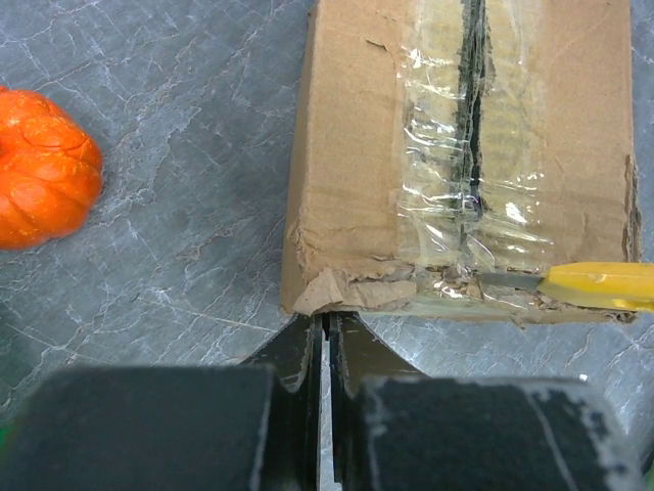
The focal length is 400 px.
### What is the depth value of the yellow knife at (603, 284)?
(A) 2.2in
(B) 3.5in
(B) 3.5in

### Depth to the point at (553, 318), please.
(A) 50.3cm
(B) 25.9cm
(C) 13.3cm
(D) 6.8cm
(C) 13.3cm

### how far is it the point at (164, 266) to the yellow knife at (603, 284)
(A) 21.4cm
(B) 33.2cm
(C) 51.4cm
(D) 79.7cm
(A) 21.4cm

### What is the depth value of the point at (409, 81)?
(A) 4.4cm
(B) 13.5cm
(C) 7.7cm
(B) 13.5cm

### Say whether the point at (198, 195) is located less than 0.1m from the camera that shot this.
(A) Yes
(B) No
(B) No

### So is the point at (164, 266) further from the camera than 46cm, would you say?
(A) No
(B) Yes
(A) No

